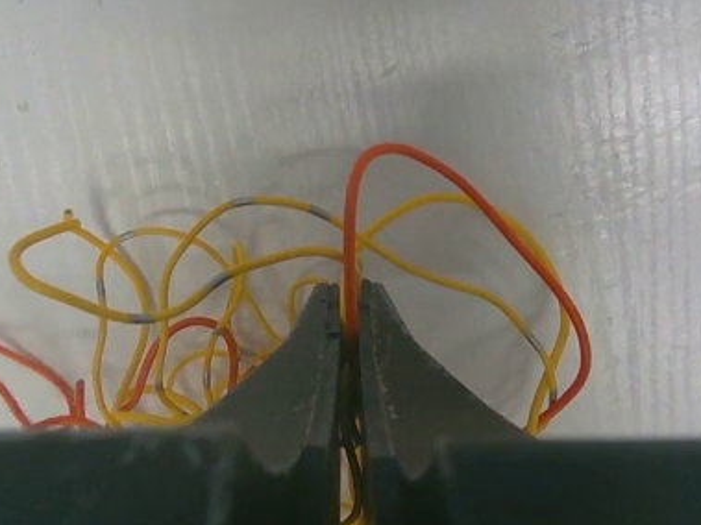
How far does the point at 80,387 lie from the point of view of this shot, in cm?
18.0cm
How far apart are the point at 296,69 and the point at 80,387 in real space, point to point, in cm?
9.5cm
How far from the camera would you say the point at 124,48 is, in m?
0.154m
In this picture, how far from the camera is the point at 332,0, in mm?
143mm
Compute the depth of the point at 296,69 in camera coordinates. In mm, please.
148mm
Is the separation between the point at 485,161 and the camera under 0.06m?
no
